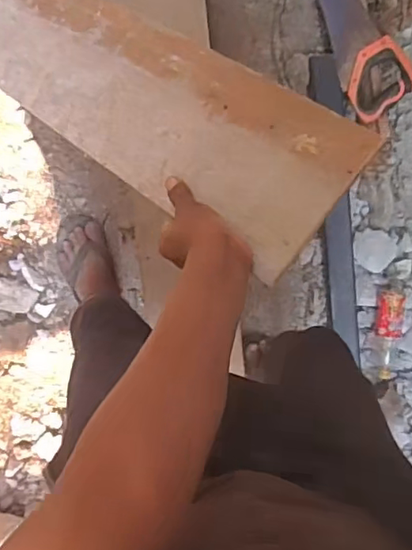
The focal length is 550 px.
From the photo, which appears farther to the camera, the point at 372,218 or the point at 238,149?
the point at 372,218

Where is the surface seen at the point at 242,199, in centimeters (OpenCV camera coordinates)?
(3.7, -7.9, 57.9)

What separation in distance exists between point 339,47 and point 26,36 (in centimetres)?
61.8

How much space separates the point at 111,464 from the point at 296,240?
11.45 inches

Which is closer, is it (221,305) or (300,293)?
(221,305)

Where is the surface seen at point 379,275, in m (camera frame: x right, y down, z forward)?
(0.371, 0.000, 1.199)

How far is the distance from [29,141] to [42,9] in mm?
385

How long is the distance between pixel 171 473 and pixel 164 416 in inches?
1.78

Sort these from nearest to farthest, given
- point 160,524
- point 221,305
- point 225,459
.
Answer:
point 160,524
point 221,305
point 225,459

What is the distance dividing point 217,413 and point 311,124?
0.310 m

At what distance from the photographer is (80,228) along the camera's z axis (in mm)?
1123

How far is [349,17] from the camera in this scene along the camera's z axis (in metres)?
1.070

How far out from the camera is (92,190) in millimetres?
1116

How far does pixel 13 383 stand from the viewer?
1.178m

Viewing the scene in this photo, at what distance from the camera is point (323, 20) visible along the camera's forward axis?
1.082m

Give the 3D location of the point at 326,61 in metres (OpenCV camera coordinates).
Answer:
(0.237, -0.419, 1.093)

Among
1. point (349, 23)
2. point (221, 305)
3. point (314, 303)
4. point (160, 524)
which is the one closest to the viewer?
point (160, 524)

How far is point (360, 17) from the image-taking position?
1067mm

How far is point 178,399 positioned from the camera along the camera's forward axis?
1.306 feet

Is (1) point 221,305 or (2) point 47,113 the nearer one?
(1) point 221,305

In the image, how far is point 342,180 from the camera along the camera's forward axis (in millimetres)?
538

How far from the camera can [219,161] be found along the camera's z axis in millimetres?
595

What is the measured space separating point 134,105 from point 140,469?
0.448 meters
